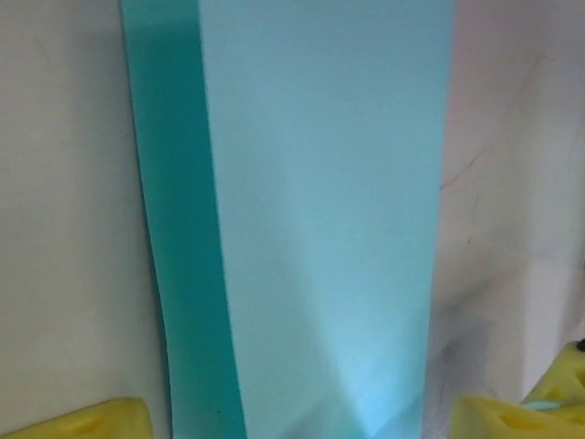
> The blue paper near (327, 69): how do the jaws need to move on all three axes to get there? Use a full sentence.
From the current fingertip position, the blue paper near (327, 69) is reached by moving 0.5 cm to the right, 5.5 cm up and 3.5 cm forward.
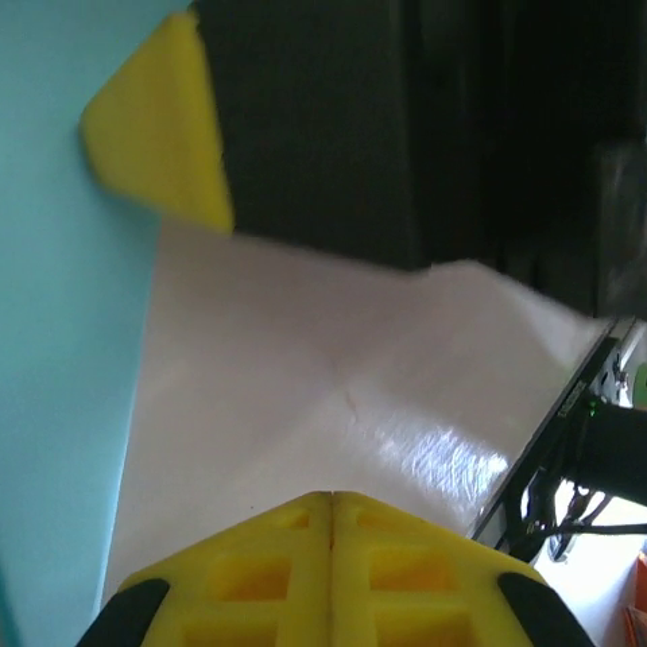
> The blue paper near (22, 268): how do the jaws need to move on all three axes to get there? Use a full sentence.
From the current fingertip position, the blue paper near (22, 268) is reached by moving 6.1 cm to the left, 3.7 cm up and 2.8 cm forward.
